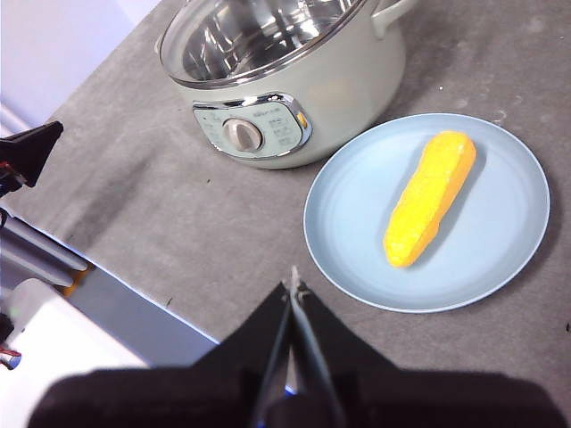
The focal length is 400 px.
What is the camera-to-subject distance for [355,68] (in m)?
0.364

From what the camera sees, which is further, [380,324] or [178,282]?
[178,282]

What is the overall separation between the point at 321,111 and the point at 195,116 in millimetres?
130

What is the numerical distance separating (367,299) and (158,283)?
0.774 feet

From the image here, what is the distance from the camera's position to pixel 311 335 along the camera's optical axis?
92 millimetres

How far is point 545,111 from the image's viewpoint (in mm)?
374

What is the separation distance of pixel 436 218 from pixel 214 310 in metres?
0.221

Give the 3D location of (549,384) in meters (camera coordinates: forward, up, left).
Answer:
(0.260, -0.111, -0.165)

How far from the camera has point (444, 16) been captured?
0.504 meters

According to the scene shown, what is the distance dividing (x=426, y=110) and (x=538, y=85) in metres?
0.105

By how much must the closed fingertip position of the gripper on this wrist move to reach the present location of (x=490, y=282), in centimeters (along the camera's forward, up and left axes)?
(16.4, -2.5, -14.6)

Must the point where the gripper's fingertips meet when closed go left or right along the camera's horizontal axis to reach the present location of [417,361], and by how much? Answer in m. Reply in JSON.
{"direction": "right", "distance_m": 0.092}

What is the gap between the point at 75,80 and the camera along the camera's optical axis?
53.52 inches

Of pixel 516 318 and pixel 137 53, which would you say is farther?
pixel 137 53

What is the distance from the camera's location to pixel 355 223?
1.238 feet

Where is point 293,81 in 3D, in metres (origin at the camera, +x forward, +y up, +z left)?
(0.346, 0.113, -0.001)

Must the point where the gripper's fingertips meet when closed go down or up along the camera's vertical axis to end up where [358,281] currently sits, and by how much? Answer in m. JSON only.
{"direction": "down", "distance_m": 0.032}

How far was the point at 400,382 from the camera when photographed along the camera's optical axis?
2.21 inches

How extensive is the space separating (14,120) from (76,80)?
233mm

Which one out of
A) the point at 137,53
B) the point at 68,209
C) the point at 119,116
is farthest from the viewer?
the point at 137,53

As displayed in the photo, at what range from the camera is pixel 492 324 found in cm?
29.2

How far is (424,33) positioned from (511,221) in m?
0.291

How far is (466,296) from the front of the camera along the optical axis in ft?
0.968

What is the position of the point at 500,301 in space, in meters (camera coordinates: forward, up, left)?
(0.298, -0.066, -0.153)

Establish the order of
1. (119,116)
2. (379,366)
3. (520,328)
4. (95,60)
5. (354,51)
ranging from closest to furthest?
(379,366)
(520,328)
(354,51)
(119,116)
(95,60)

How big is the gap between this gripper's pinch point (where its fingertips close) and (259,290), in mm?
256

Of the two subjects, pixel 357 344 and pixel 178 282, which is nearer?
pixel 357 344
